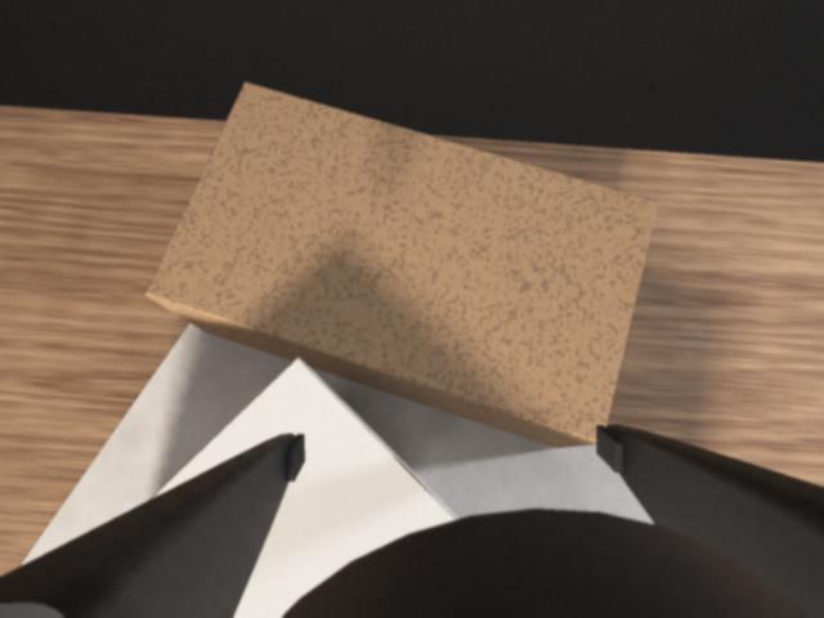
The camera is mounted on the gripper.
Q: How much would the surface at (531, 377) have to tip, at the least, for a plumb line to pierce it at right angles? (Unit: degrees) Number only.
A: 0
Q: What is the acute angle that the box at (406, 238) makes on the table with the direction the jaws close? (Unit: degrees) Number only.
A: 20
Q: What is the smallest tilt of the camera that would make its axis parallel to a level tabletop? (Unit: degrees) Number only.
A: 75
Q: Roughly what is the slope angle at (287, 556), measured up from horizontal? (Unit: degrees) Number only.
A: 0
